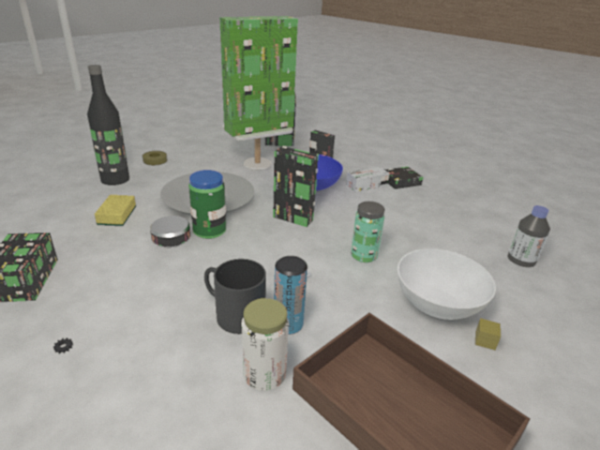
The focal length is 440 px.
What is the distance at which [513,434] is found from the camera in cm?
61.0

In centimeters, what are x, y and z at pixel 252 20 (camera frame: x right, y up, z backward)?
(-11.6, 50.3, -108.7)

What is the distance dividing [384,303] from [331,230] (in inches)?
10.50

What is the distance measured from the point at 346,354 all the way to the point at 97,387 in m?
0.381

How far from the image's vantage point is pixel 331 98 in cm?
200.7

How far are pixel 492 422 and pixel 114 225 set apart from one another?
2.775ft

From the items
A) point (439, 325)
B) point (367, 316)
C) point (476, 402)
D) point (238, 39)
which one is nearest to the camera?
point (476, 402)

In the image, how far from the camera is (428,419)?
62.7 cm

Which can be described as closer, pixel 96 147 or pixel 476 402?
pixel 476 402

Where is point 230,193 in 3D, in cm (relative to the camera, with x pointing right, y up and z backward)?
(-18.5, 8.3, -117.3)

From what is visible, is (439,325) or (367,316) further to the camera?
(439,325)

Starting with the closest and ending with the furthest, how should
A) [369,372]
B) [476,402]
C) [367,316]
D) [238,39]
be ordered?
[476,402]
[369,372]
[367,316]
[238,39]

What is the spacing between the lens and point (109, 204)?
3.400 feet

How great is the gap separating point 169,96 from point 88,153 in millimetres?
658

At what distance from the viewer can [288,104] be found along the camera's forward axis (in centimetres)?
125.5

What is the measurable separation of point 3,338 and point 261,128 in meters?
0.790

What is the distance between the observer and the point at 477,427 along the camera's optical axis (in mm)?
619

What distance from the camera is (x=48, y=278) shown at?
849 millimetres

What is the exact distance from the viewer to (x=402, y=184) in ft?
4.106

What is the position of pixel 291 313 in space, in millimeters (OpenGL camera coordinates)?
(-15, -145, -726)

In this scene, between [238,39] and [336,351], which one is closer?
[336,351]

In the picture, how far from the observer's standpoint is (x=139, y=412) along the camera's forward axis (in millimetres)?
617

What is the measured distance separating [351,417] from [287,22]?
959mm
